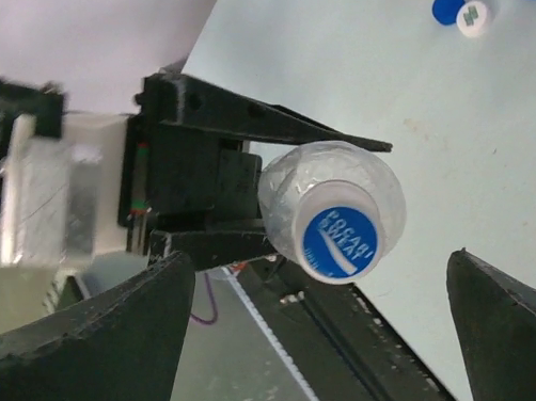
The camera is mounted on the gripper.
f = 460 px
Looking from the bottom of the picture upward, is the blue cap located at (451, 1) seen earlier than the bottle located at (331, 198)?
no
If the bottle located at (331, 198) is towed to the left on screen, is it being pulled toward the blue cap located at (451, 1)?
no
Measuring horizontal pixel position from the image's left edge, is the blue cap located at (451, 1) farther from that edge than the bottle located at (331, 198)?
yes
